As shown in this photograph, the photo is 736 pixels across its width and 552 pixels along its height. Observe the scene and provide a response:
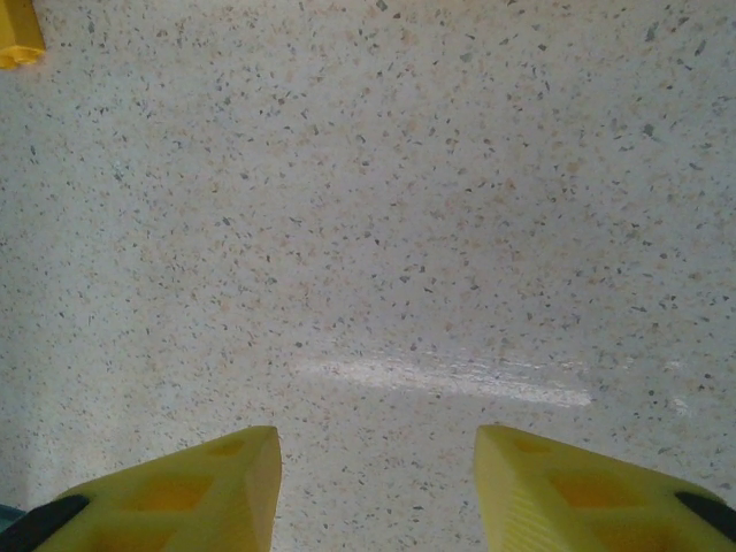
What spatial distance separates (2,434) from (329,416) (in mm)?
306

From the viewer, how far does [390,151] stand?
0.194 metres

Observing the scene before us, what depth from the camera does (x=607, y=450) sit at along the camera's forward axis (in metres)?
0.200

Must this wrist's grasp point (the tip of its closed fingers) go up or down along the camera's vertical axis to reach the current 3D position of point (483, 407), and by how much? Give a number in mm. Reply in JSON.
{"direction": "down", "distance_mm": 26}

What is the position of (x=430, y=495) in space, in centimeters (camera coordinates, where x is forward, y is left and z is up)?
(24.0, -3.3, -11.5)

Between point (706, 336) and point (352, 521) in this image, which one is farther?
point (352, 521)

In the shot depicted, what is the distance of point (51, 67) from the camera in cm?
24.1

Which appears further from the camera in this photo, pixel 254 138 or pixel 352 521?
pixel 352 521

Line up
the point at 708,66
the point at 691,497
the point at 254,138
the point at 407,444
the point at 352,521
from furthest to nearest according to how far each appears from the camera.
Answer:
the point at 352,521, the point at 407,444, the point at 254,138, the point at 708,66, the point at 691,497

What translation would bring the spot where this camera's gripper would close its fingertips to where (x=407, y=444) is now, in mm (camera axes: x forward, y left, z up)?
(142, -18, -51)

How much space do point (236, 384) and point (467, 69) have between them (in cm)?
20.5

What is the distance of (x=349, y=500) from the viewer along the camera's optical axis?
260mm

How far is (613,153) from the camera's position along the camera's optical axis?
0.166 metres

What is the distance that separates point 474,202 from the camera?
18.8 centimetres

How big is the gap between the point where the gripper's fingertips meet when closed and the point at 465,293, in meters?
0.119

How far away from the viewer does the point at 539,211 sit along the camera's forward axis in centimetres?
18.1

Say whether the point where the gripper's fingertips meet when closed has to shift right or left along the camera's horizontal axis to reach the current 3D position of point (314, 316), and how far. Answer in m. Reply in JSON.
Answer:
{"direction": "left", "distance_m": 0.030}

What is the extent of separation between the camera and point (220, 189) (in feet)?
0.748

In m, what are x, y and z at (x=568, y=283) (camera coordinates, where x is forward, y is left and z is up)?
(0.185, -0.082, -0.001)

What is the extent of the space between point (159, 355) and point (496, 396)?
20.1 centimetres

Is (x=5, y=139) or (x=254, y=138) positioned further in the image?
(x=5, y=139)

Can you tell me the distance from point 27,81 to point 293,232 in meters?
0.180

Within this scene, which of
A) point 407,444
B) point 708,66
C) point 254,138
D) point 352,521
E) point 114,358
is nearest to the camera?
point 708,66

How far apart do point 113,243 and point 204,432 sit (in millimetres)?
129

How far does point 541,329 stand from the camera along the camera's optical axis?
194mm

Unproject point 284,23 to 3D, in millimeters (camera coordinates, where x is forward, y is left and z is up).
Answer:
(193, 37, 111)

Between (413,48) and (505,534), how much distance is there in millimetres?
171
